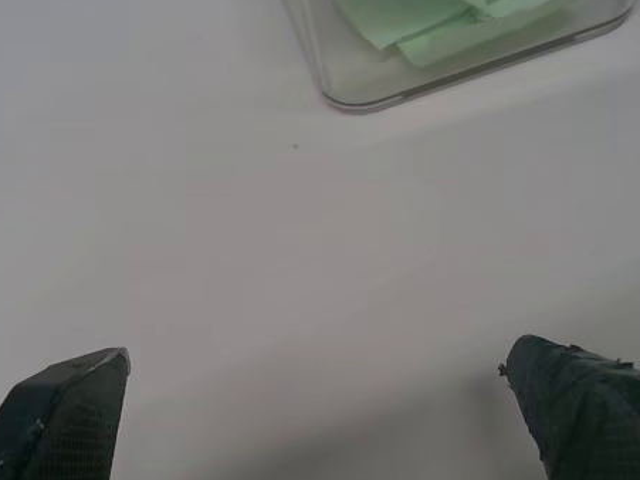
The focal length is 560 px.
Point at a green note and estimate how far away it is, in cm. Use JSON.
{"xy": [392, 6], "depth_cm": 16.2}
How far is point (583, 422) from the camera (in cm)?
7.7
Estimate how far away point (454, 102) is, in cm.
16.4
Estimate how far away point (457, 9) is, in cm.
16.3
